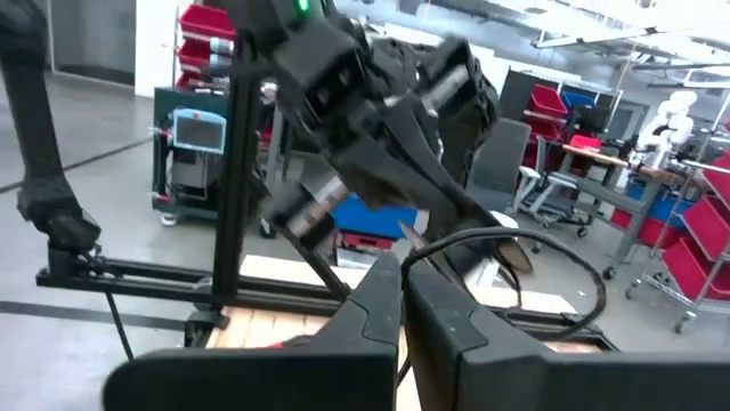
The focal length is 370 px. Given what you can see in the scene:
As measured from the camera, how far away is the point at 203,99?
84.45 inches

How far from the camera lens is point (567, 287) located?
2849 mm

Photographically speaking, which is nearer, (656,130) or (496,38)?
(656,130)

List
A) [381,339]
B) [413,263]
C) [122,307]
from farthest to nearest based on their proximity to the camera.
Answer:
[122,307]
[413,263]
[381,339]

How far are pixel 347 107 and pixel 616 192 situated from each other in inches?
149.60

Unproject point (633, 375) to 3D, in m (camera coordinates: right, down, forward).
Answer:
(0.026, 0.016, 0.036)

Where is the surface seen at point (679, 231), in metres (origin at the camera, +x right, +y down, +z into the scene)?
(2.385, 0.180, 2.790)

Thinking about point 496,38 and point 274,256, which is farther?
point 496,38

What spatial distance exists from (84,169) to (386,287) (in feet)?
12.199

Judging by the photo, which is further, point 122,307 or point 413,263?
point 122,307

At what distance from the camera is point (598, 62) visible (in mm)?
4776

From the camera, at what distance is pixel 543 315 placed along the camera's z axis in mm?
766

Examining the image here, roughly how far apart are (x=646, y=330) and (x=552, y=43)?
3.868 metres

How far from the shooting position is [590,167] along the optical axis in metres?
3.889

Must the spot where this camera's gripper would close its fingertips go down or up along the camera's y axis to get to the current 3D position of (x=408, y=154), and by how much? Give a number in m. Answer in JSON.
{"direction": "up", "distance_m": 0.051}

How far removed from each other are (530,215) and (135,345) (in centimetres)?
334.5

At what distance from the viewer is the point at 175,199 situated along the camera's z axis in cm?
238.0

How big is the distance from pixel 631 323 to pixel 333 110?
301.6 cm

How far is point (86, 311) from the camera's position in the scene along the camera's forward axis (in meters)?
1.559

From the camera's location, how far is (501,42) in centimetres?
494.6

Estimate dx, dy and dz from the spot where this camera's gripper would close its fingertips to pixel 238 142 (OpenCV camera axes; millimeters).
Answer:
(-194, -112, 419)

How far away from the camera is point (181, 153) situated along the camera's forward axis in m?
2.327

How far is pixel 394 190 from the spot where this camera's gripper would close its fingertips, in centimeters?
13.8

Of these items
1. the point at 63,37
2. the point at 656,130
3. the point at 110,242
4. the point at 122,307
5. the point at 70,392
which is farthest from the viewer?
the point at 63,37

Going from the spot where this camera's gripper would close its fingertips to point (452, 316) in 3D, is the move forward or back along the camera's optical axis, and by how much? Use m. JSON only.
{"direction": "back", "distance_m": 0.040}

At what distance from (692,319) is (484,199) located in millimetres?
1638

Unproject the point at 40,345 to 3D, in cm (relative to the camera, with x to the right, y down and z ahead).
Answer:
(-121.3, 51.1, 135.9)
